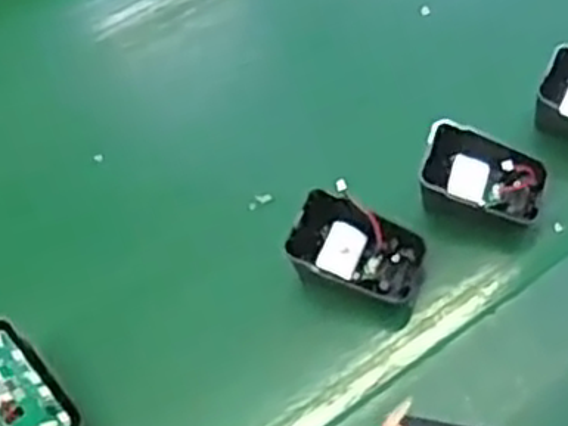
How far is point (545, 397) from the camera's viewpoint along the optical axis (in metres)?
0.457

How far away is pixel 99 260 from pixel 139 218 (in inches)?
1.61

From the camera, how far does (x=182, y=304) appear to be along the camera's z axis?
73.6 cm

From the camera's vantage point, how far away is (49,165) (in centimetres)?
72.4

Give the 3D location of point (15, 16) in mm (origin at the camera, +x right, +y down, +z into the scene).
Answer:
(-182, -138, 701)

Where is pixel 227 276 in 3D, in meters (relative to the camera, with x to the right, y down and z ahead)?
(-0.039, 0.048, 0.738)

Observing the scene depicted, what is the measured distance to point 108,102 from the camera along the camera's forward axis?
0.725m

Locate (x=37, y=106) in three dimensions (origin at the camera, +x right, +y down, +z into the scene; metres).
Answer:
(-0.171, -0.077, 0.717)

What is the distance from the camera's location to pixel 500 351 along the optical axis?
1.542 feet

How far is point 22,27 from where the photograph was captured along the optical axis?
0.705m

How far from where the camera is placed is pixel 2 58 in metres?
0.706

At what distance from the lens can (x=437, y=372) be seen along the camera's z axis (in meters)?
0.467

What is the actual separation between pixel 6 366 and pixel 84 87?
28.9 cm

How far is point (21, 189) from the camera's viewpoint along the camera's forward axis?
2.360 feet
